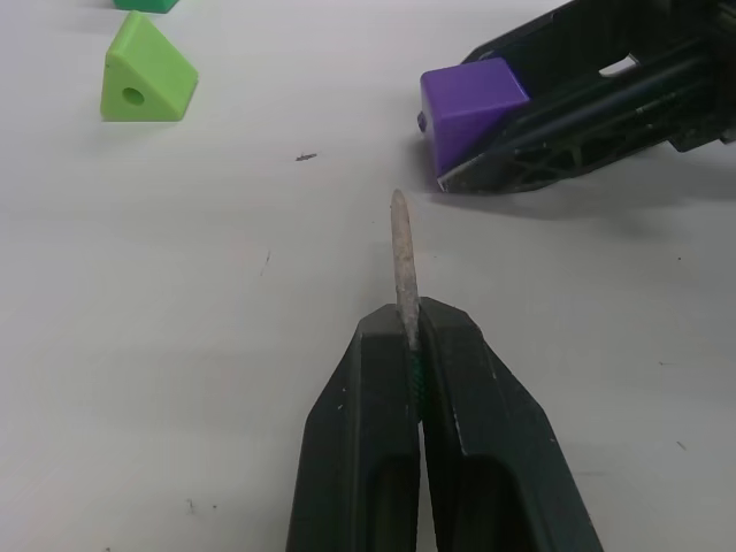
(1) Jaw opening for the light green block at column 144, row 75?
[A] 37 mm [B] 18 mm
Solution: A
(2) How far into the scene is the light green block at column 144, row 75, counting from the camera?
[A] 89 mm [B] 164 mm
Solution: B
